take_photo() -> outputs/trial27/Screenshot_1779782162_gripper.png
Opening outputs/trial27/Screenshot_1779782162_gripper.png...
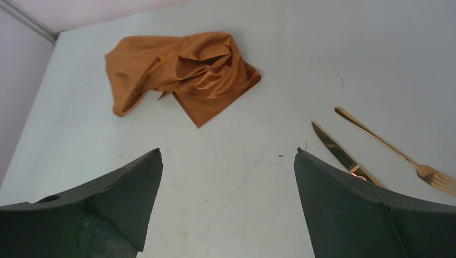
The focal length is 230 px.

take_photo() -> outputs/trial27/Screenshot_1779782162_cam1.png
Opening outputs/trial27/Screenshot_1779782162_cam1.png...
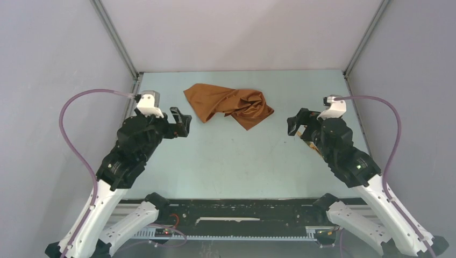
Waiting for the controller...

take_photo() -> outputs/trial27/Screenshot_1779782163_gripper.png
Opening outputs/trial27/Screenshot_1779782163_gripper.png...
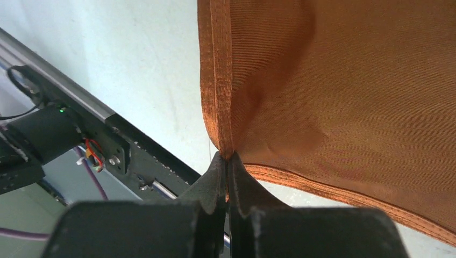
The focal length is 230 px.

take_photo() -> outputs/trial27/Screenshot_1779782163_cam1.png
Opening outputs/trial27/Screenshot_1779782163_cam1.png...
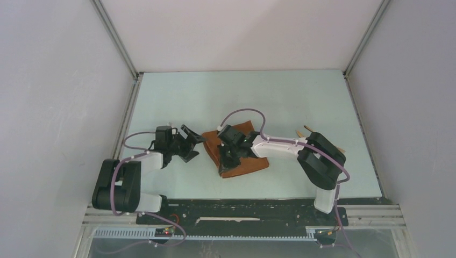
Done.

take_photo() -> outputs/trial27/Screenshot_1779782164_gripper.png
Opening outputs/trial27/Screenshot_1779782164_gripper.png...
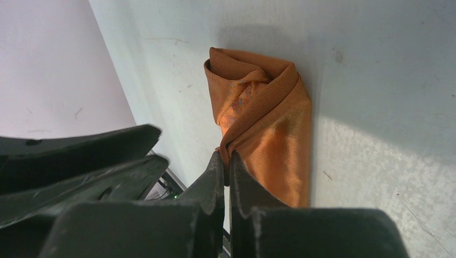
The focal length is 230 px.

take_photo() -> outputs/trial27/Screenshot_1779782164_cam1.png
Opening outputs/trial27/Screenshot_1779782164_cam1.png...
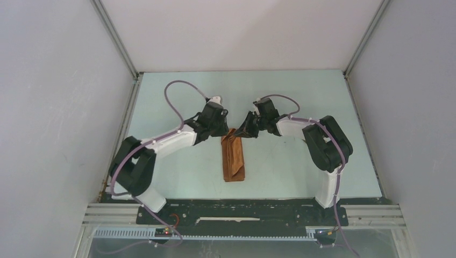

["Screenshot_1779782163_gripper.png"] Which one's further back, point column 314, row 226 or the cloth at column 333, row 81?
cloth at column 333, row 81
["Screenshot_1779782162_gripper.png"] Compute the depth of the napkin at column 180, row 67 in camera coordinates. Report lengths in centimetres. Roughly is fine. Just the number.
50
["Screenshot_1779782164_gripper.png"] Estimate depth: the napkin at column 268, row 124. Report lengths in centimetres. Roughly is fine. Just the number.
13
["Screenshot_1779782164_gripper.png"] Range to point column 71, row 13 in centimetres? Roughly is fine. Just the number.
52
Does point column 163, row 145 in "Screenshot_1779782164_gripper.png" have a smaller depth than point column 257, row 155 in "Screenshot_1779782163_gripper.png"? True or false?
False
